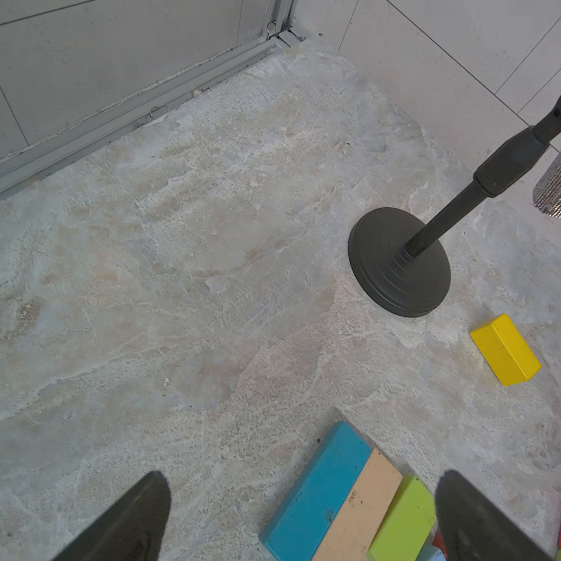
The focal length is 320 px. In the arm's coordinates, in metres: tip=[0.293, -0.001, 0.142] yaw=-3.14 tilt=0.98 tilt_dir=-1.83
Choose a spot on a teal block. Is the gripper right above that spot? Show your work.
Teal block: at (317, 500)
Where the gripper would land: (231, 474)
Error right in the picture ≈ 0.053 m
Error up in the picture ≈ -0.014 m
Picture right, in the arm's axes = (cos(yaw), sin(yaw)) = (cos(-3.14), sin(-3.14)) = (-1.000, -0.002)
Picture up, in the arm's axes = (-sin(yaw), cos(yaw)) = (0.002, -1.000)
Move = error right × picture right + error up × picture up = 0.053 × (-1.000, -0.002) + (-0.014) × (0.002, -1.000) = (-0.053, 0.014) m
New position = tip + move = (0.293, -0.001) + (-0.053, 0.014) = (0.240, 0.013) m
Distance to move = √((-0.053)² + 0.014²) = 0.055 m
Lined up (within 0.02 m)? 0.055 ≥ 0.02, so no
